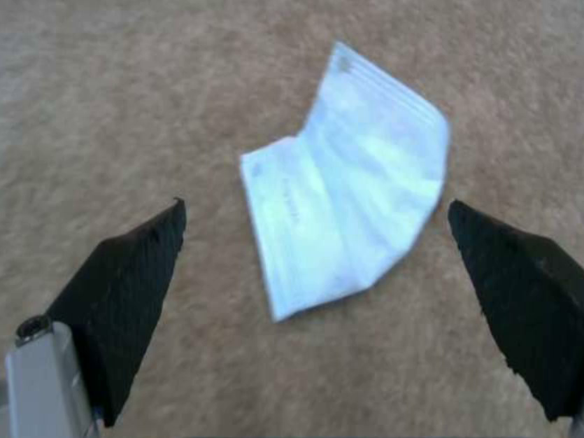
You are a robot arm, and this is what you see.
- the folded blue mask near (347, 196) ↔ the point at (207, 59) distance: 15 cm
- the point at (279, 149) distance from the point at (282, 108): 4 cm
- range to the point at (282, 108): 25 cm
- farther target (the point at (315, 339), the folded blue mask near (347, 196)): the folded blue mask near (347, 196)
